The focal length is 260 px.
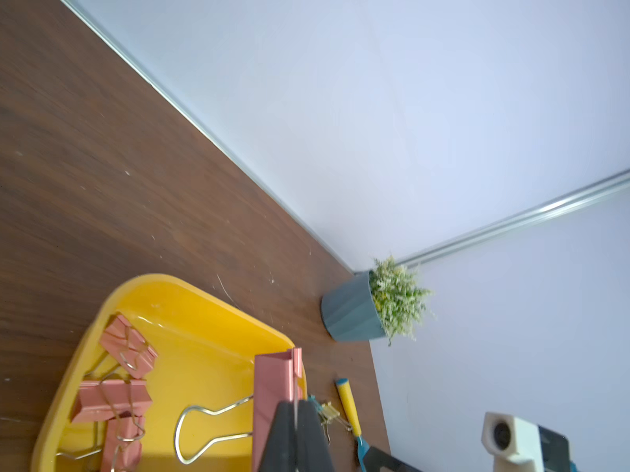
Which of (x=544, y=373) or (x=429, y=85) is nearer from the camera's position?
(x=429, y=85)

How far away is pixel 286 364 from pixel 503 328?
77.1 centimetres

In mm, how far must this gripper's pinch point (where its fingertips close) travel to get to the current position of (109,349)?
207

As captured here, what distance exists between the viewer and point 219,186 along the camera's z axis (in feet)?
1.439

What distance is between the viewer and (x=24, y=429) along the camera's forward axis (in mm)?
153

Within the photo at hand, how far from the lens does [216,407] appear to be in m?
0.277

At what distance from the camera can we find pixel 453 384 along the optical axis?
672 mm

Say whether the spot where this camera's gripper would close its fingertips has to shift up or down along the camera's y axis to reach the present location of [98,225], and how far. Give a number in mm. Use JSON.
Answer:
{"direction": "up", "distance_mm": 67}

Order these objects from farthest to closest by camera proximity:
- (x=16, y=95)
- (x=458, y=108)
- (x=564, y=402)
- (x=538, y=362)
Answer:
(x=538, y=362) > (x=564, y=402) > (x=458, y=108) > (x=16, y=95)

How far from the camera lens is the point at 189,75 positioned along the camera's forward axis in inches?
16.00

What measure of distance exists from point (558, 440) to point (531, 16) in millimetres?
508

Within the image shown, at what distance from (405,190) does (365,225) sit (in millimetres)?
129

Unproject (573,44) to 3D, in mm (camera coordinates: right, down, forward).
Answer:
(394, -275, 468)

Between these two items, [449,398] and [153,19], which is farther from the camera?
[449,398]

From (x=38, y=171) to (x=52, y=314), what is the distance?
4.86 inches

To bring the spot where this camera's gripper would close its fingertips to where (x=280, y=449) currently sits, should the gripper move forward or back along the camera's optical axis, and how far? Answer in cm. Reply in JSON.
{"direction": "back", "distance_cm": 2.6}

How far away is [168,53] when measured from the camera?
384 millimetres

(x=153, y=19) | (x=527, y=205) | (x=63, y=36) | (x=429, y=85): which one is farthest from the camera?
(x=527, y=205)

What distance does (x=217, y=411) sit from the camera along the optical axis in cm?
27.4

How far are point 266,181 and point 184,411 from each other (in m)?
0.424

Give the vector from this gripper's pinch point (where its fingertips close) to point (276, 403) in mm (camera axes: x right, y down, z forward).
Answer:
(-7, 1, 3)

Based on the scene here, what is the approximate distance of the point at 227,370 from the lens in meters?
0.309

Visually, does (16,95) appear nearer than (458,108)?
Yes

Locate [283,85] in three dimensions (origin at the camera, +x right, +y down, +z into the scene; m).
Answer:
(-0.052, -0.223, 0.440)

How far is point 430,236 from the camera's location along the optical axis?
79.3 centimetres

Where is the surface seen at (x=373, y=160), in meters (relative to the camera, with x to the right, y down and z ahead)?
(0.118, -0.143, 0.572)

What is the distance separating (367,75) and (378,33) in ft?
0.169
